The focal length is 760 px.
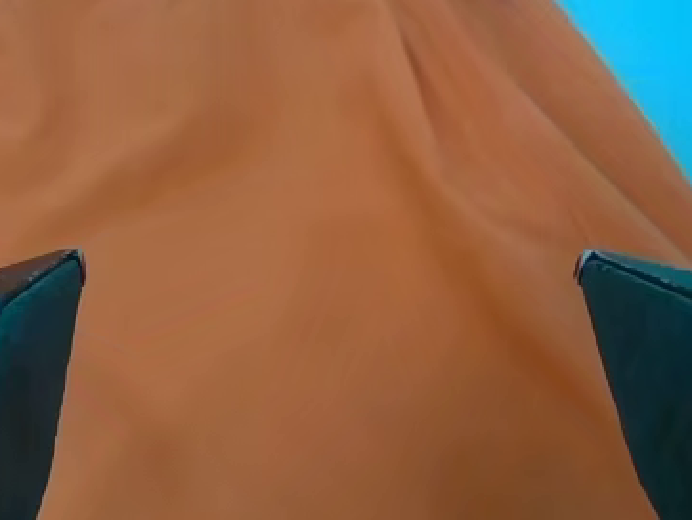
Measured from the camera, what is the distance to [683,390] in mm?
87

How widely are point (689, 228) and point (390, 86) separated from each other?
0.302 feet

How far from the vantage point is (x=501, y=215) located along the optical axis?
208mm

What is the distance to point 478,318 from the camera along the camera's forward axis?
0.20 m

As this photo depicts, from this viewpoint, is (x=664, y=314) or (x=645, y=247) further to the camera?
(x=645, y=247)

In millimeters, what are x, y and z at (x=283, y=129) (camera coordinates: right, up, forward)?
(-19, 40, 230)

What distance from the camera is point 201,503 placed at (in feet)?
0.57

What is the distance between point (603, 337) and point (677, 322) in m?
0.02

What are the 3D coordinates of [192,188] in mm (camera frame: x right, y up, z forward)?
(-46, 21, 221)

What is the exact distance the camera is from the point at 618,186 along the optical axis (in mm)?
219

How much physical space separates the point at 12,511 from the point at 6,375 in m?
0.01

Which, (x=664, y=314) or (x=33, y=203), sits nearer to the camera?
(x=664, y=314)

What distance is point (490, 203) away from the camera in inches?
8.29

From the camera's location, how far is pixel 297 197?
21.6 cm

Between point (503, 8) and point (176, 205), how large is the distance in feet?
0.42

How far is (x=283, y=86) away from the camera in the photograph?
0.24m

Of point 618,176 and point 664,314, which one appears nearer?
point 664,314

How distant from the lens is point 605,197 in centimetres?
21.2

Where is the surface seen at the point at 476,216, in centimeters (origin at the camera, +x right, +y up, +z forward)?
(3.4, 1.2, 20.7)

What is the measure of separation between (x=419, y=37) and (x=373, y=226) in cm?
7.2

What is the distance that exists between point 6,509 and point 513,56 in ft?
0.70
